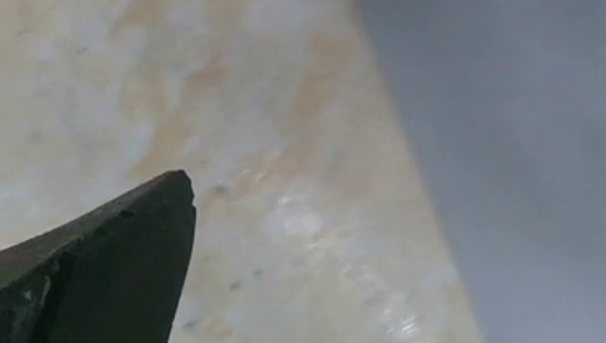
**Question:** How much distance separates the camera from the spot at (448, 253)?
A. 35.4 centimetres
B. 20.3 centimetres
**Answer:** B

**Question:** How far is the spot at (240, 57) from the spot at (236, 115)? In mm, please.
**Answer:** 17 millimetres

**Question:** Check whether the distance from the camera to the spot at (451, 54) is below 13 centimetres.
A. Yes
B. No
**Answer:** B

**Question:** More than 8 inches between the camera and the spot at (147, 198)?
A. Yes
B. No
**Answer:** B

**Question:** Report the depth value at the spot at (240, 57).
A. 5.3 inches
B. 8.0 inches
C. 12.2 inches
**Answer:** B

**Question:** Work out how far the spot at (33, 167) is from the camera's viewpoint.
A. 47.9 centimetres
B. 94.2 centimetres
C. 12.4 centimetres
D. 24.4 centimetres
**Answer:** D

